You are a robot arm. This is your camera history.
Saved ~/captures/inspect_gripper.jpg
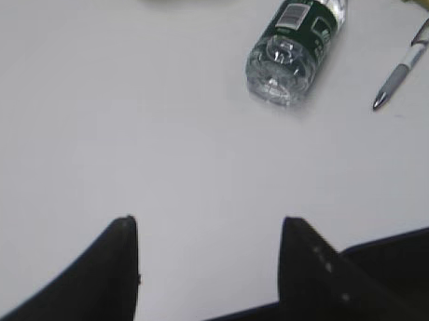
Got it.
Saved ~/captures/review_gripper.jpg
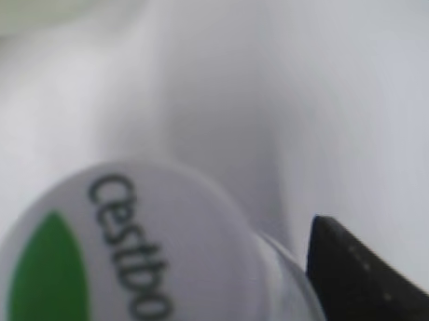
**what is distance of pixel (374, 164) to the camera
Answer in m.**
0.217 metres

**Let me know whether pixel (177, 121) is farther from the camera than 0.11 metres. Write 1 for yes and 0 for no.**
1

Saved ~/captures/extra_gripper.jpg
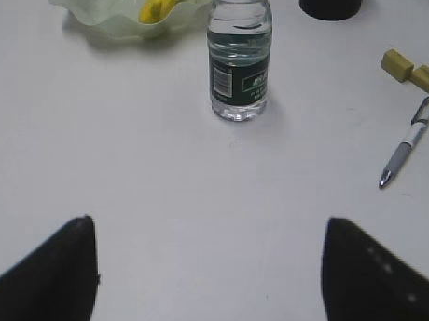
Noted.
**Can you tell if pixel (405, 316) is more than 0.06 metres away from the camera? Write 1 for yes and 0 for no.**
1

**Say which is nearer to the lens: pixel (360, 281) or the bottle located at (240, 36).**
Pixel (360, 281)

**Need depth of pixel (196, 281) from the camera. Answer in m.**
0.365 metres

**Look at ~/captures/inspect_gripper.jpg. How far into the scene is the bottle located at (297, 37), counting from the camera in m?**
0.375 metres

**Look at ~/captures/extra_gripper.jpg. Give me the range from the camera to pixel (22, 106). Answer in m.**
0.486 metres

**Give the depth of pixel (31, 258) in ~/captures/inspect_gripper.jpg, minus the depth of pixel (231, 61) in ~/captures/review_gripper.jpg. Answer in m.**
0.148 metres

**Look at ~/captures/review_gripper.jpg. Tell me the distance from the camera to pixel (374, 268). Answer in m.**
0.094 metres

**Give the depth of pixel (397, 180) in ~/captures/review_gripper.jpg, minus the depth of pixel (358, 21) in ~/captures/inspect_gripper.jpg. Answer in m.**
-0.239 metres

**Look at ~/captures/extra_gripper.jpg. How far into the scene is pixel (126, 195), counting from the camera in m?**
0.414 metres

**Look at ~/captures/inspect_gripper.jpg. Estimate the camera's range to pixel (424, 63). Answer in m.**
0.434 metres

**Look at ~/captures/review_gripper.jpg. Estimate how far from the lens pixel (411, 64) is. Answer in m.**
0.208 metres

